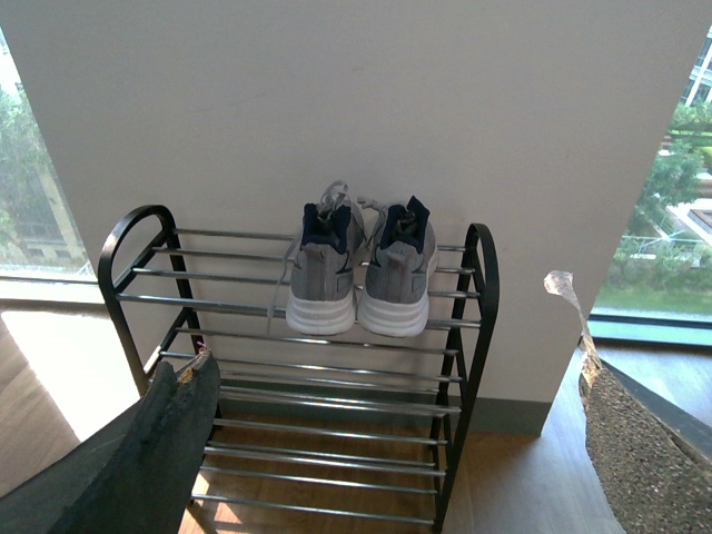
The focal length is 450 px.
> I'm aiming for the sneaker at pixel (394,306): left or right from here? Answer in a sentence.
The sneaker at pixel (394,306) lies to the gripper's right.
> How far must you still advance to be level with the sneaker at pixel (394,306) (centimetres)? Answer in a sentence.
Projected onto the approach axis, the distance from the fingertips to the sneaker at pixel (394,306) comes to 33.0 centimetres.
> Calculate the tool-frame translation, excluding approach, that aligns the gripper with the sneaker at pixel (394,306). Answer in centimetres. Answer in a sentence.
To center the sneaker at pixel (394,306) on the tool axis, the gripper moves 3.5 centimetres to the right and 20.8 centimetres down.
